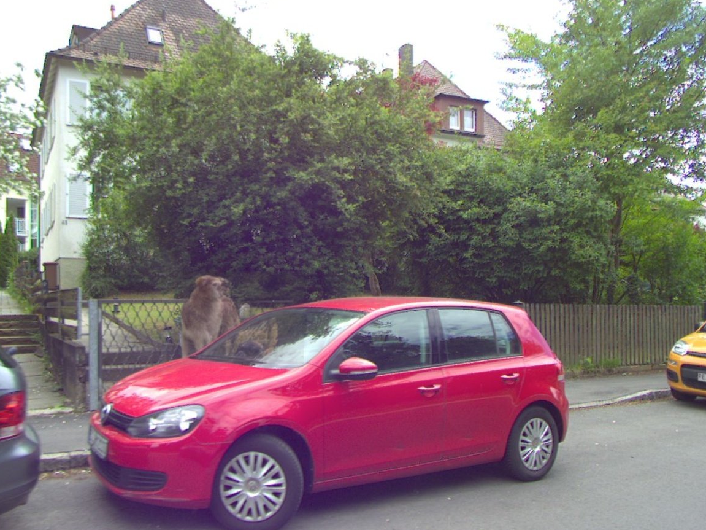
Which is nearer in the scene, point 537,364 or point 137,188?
point 537,364

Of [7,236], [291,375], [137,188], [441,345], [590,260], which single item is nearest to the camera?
[291,375]

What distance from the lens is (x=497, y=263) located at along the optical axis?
12.5 metres

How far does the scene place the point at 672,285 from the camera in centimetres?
1480

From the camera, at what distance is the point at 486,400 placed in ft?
16.1

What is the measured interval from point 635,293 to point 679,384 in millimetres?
5749

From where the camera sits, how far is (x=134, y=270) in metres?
16.7

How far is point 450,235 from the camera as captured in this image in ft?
42.8

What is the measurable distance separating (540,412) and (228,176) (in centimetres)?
486

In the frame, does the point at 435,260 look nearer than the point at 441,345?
No

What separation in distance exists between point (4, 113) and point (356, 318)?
4.04 metres

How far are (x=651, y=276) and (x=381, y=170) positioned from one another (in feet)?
29.0

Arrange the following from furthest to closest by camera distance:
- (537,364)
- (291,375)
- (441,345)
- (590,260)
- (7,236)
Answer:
(7,236) > (590,260) > (537,364) > (441,345) > (291,375)

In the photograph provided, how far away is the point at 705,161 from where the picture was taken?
1471cm

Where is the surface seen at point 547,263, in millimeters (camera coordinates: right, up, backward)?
(4046, 16, -13457)

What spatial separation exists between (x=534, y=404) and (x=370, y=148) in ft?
15.9

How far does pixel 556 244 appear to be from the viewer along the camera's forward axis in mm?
12302

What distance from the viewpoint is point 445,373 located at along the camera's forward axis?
4.68 metres

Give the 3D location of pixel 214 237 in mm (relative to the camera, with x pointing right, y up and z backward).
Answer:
(-2187, 415, -9378)

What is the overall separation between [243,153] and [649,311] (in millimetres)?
8842

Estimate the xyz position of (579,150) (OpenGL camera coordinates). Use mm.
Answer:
(4480, 2183, -12954)

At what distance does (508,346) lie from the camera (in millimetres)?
5248

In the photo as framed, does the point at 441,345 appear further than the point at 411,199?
No
